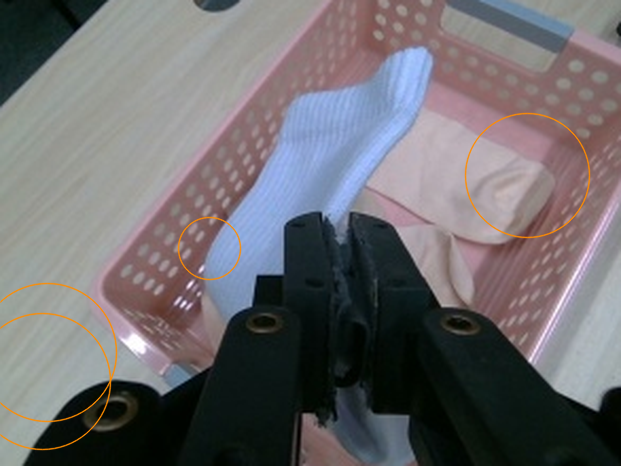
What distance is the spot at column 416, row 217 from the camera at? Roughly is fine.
333mm

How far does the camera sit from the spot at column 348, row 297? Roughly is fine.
91mm

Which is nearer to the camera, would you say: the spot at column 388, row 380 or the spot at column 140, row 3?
the spot at column 388, row 380

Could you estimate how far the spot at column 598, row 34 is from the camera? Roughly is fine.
379mm

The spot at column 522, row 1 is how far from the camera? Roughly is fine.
395mm

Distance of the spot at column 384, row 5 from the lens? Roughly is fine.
336mm

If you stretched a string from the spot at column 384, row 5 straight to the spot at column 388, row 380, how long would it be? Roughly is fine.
321mm

